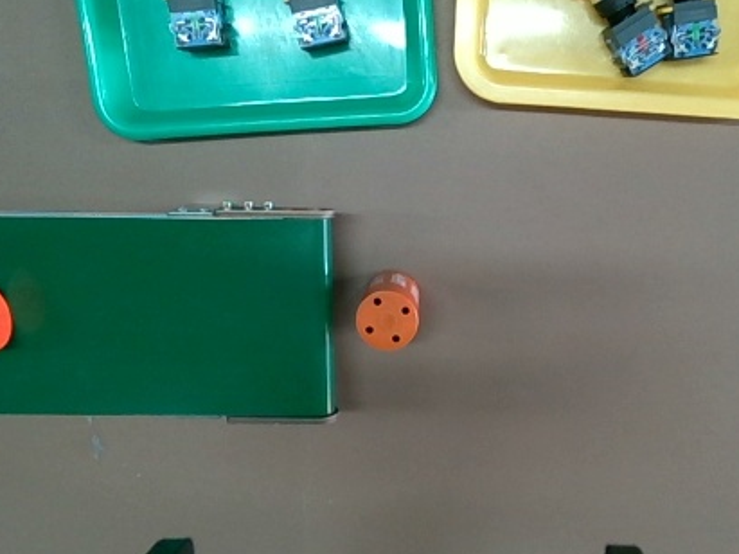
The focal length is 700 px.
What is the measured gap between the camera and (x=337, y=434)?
60.8 centimetres

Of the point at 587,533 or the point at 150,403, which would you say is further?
the point at 587,533

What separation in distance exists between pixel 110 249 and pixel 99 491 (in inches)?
9.75

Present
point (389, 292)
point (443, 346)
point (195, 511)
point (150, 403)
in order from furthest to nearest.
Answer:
point (195, 511)
point (443, 346)
point (150, 403)
point (389, 292)

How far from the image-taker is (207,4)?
1.697 ft

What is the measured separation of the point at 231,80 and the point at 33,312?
224 mm

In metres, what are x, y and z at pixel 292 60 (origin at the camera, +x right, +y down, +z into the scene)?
(-0.057, -0.164, 0.547)

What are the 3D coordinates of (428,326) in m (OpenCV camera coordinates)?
(0.051, 0.042, 0.582)

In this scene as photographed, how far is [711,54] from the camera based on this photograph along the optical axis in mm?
497

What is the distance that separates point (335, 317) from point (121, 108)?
0.743 feet

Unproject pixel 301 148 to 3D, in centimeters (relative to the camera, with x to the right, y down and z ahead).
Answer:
(-5.2, -10.0, 56.1)

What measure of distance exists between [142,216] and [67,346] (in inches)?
4.43

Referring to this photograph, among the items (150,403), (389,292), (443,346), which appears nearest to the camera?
(389,292)

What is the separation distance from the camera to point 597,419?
58.6 centimetres

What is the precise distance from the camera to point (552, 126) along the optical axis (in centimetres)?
54.0

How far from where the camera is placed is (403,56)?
0.539 metres

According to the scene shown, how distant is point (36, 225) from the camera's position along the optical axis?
0.518 meters

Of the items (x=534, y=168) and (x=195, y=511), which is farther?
(x=195, y=511)

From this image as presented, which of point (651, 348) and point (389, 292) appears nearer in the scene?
point (389, 292)

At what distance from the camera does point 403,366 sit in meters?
0.591

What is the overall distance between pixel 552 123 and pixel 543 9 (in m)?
0.084

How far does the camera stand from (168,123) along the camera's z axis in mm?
549

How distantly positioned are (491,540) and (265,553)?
207 millimetres
